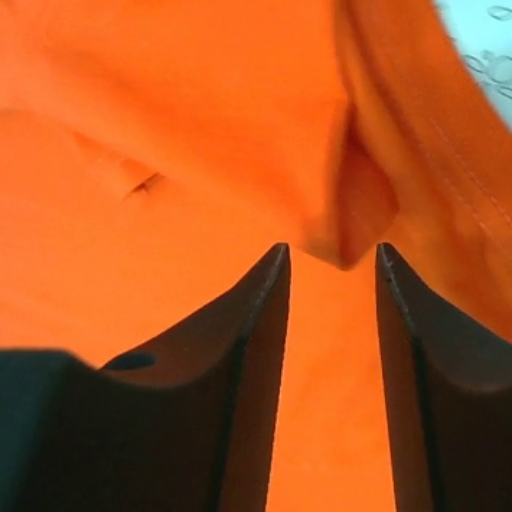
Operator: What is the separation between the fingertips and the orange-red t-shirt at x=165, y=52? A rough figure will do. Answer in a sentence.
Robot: The distance from the fingertips to the orange-red t-shirt is 9 centimeters.
